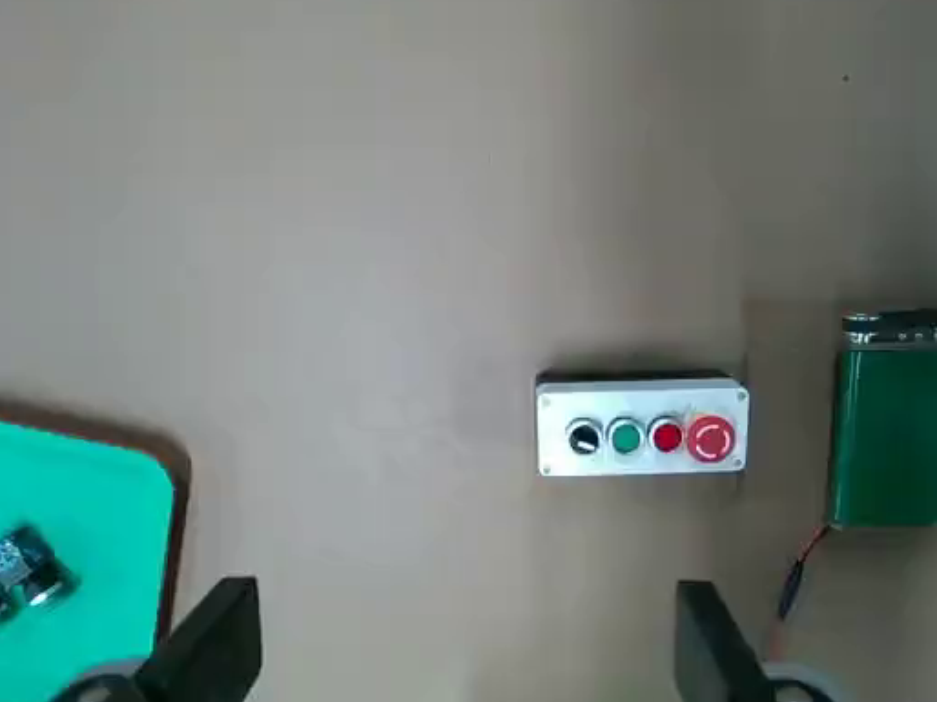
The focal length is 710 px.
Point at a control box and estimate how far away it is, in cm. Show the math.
Pixel: (613, 425)
Edges: (536, 429), (747, 424)
Size in pixels = sqrt((747 - 536)^2 + (429 - 424)^2) = 211 px
True size: about 17.1 cm
Distance = focal length * true size / size in pixels = 710 * 17.1 / 211 = 57.5 cm
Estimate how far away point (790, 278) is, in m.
0.613
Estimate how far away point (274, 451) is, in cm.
64.9
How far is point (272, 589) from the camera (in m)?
0.680
